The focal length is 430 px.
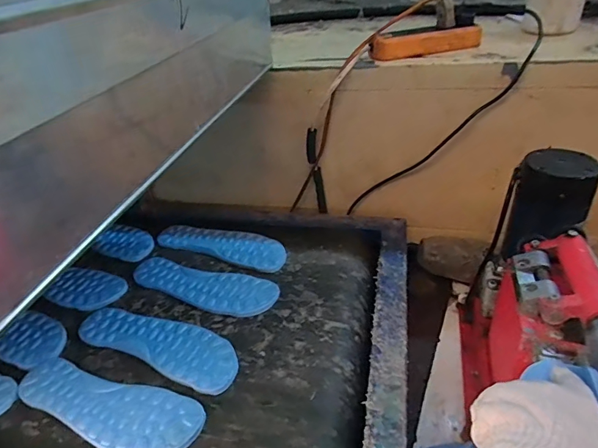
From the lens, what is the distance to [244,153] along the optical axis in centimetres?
80.7

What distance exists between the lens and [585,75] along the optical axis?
62.0 centimetres

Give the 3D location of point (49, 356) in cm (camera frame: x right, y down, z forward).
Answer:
(-34.1, 18.0, 58.0)

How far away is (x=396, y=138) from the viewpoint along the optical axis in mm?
726

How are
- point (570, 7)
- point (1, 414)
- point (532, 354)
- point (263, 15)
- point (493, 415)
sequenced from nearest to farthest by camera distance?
point (493, 415) < point (532, 354) < point (1, 414) < point (263, 15) < point (570, 7)

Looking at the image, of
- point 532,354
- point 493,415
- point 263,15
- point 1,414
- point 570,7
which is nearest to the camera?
point 493,415

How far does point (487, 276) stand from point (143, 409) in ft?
1.674

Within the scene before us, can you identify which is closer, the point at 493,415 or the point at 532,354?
the point at 493,415

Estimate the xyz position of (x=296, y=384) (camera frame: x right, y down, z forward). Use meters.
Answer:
(-0.003, 0.198, 0.526)

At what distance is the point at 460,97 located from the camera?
2.169ft

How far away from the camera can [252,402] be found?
51.0 cm

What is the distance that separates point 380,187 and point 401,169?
0.053 m

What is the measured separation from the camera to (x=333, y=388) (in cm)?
52.1

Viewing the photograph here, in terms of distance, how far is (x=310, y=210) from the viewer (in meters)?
0.841

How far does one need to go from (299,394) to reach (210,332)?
0.156m

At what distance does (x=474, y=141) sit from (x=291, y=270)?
367 mm

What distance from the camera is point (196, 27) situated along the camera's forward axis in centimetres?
40.4

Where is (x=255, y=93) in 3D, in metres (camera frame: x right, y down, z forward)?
(-0.075, -0.225, 0.735)

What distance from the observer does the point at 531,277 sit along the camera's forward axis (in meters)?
0.478

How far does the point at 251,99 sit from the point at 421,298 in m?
0.473

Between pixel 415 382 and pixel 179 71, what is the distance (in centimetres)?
55.0

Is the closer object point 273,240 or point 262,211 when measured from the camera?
point 273,240

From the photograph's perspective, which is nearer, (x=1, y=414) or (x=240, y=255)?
(x=1, y=414)
